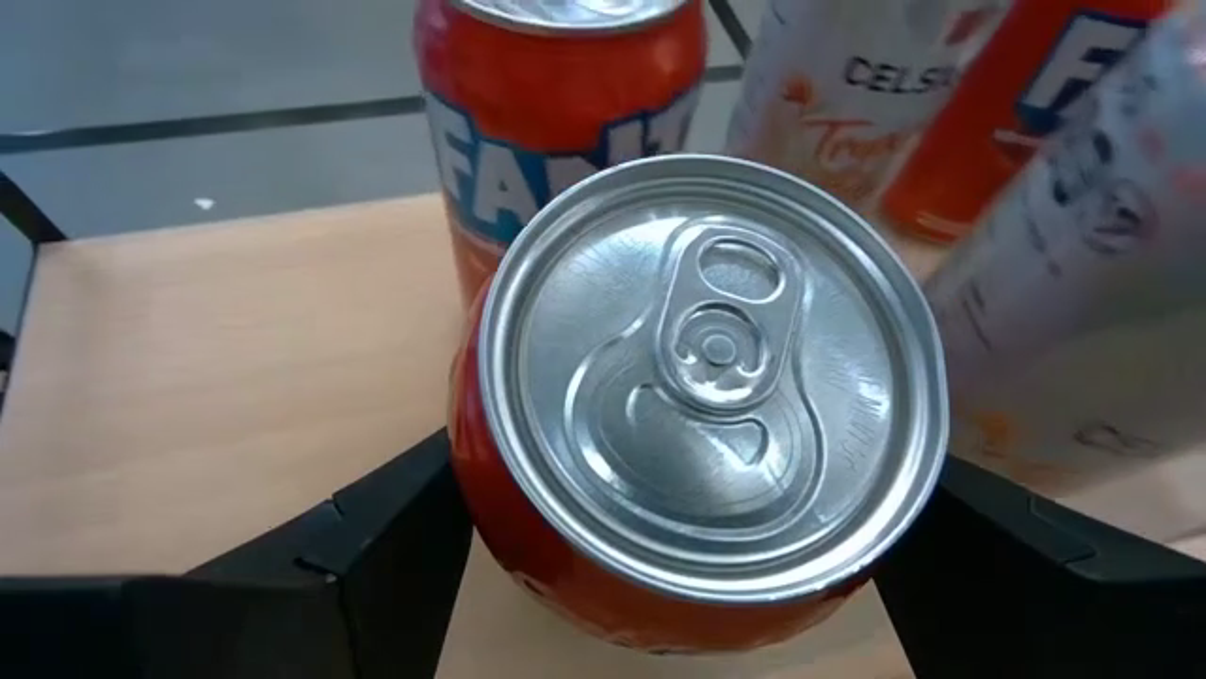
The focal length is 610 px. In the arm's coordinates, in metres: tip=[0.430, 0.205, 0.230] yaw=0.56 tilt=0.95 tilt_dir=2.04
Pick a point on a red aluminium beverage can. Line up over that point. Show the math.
Red aluminium beverage can: at (558, 78)
Going straight down, the gripper lands at: (663, 451)
Gap right in the image ≈ -0.023 m
Gap up in the image ≈ 0.062 m
Image right, in the arm's axes = (cos(yaw), sin(yaw)) = (cos(0.56), sin(0.56)) = (0.847, 0.531)
Image up, in the arm's axes = (-sin(yaw), cos(yaw)) = (-0.531, 0.847)
Move = gap right · image right + gap up · image up = -0.023 · (0.847, 0.531) + 0.062 · (-0.531, 0.847) = (-0.052, 0.040) m
Goal = tip + move = (0.430, 0.205) + (-0.052, 0.040) = (0.378, 0.245) m
Distance to move = √((-0.052)² + 0.040²) = 0.066 m
Lined up already (within 0.02 m)? 0.066 ≥ 0.02, so no
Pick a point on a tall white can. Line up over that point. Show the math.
Tall white can: at (856, 59)
Going straight down, the gripper lands at: (663, 451)
Gap right in the image ≈ 0.049 m
Gap up in the image ≈ 0.095 m
Image right, in the arm's axes = (cos(yaw), sin(yaw)) = (cos(0.56), sin(0.56)) = (0.847, 0.531)
Image up, in the arm's axes = (-sin(yaw), cos(yaw)) = (-0.531, 0.847)
Move = gap right · image right + gap up · image up = 0.049 · (0.847, 0.531) + 0.095 · (-0.531, 0.847) = (-0.009, 0.106) m
Goal = tip + move = (0.430, 0.205) + (-0.009, 0.106) = (0.421, 0.311) m
Distance to move = √((-0.009)² + 0.106²) = 0.106 m
Lined up already (within 0.02 m)? 0.106 ≥ 0.02, so no
